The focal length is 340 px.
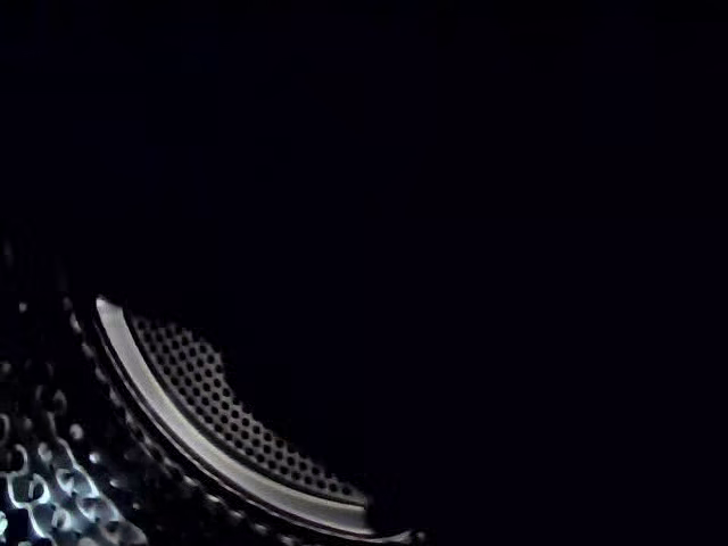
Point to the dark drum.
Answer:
[206,411]

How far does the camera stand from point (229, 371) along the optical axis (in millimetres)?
133
